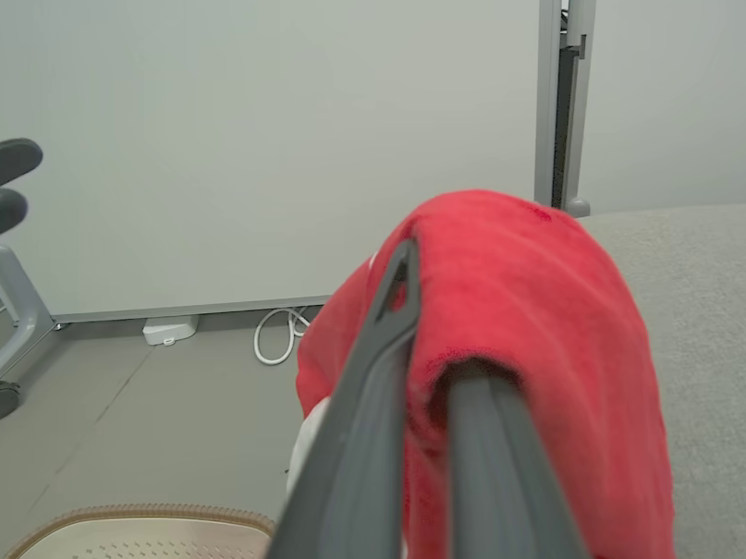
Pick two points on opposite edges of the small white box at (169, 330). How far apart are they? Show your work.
Real size ≈ 10.1 cm
Endpoints: (143, 332), (196, 329)
Size in pixels = √((196 - 143)² + (332 - 329)²) = 53 px
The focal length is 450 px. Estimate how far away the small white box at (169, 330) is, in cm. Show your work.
Distance from the camera = focal length · real size / size in pixels = 450 · 10.1 / 53 = 85.8 cm
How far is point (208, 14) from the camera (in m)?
0.62
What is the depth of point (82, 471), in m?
0.65
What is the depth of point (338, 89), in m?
0.67
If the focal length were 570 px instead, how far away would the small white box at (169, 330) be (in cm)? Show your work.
Distance from the camera = focal length · real size / size in pixels = 570 · 10.1 / 53 = 108.6 cm
